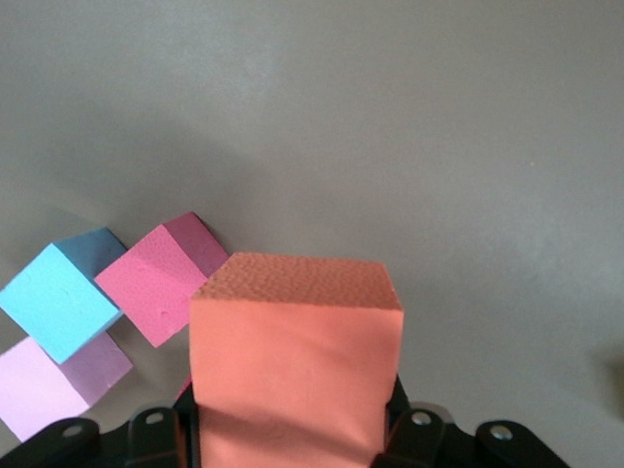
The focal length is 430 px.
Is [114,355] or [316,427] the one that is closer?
[316,427]

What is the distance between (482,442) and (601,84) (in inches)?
11.38

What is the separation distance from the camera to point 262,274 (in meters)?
0.14

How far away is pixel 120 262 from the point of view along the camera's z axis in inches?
10.62

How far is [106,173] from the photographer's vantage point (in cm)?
31.9

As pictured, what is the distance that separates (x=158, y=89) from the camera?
30.5 cm

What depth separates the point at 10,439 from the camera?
374mm

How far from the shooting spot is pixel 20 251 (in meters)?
0.34

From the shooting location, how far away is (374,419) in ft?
0.40

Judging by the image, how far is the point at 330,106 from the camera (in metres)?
0.30

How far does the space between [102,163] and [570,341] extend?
0.39 m

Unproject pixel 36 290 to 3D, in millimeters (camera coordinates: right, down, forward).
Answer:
(-176, 36, 276)

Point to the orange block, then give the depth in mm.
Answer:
[294,377], 117 mm

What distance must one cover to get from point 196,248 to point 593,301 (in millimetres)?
300

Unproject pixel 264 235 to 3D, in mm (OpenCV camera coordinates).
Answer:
(-36, 1, 323)

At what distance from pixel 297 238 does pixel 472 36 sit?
0.19 metres

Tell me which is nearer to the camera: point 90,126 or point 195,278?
point 195,278

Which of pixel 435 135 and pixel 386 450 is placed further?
pixel 435 135
